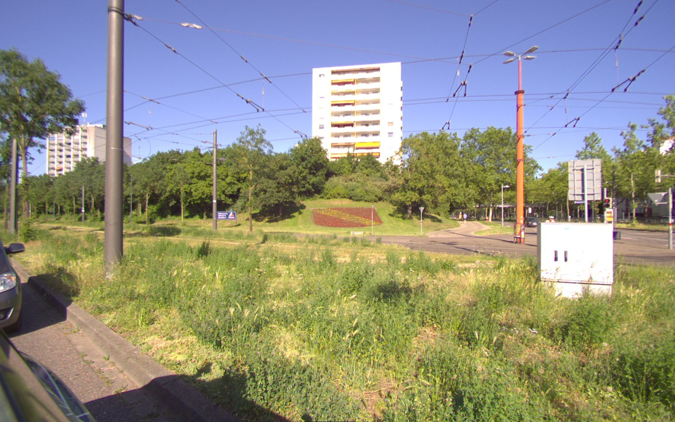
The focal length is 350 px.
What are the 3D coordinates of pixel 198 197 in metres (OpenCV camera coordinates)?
(-19.34, -1.77, 50.75)

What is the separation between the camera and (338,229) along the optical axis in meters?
41.4

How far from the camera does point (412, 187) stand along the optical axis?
1730 inches

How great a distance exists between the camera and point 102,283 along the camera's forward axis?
6647 millimetres

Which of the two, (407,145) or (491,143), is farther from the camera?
(491,143)

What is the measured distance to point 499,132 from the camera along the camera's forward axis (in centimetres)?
6875

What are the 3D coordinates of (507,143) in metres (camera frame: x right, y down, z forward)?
(35.15, -12.94, 70.27)

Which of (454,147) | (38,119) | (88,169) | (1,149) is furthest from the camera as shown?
(454,147)

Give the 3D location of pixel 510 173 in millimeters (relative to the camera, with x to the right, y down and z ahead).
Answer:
(34398, -6707, 67624)

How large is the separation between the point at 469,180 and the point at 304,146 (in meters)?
35.0

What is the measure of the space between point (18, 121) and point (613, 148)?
198ft

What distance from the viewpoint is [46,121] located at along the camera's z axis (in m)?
15.4

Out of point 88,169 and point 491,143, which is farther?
point 491,143

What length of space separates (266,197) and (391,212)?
1797cm

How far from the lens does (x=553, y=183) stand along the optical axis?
68431 millimetres

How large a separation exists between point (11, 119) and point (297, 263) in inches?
690

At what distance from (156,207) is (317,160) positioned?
4170cm

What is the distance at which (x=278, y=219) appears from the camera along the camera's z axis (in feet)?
156

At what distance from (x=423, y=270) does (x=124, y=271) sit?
6.66 metres

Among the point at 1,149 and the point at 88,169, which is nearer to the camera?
the point at 1,149

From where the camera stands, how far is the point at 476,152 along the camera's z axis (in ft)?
235

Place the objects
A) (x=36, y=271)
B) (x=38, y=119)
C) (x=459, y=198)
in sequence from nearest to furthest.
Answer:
(x=36, y=271)
(x=38, y=119)
(x=459, y=198)

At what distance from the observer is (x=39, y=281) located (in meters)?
7.02
